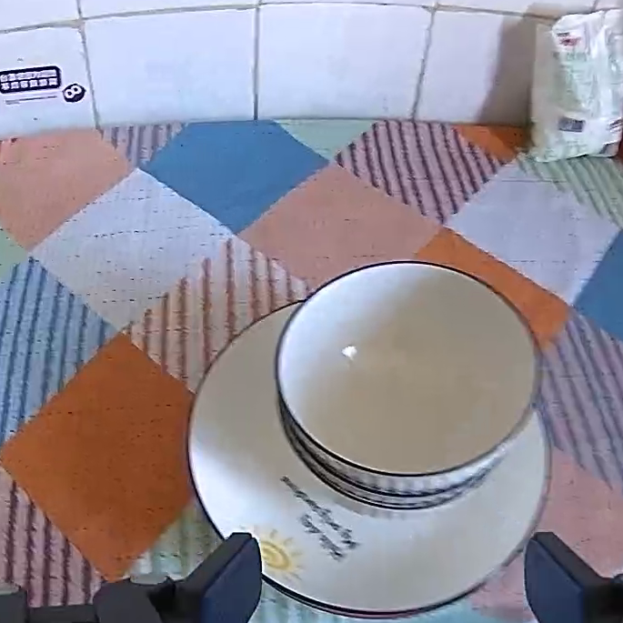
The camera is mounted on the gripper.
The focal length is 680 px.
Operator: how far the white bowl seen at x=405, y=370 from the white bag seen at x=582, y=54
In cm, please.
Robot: 40.1
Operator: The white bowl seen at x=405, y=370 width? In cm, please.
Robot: 11.9
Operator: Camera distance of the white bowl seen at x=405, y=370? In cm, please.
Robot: 31.2
